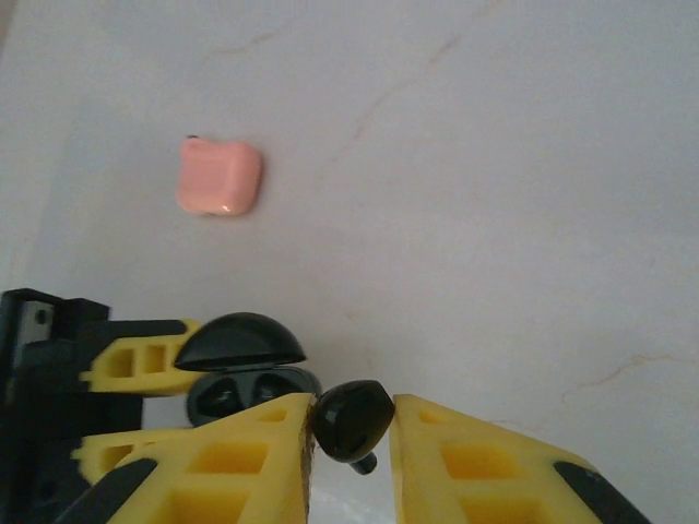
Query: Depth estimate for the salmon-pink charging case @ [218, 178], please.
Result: 25.1 cm
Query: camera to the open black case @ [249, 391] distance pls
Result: 14.8 cm
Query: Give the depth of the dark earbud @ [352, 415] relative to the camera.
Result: 8.3 cm
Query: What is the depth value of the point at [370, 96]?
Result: 23.3 cm
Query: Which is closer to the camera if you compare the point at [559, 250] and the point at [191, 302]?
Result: The point at [559, 250]
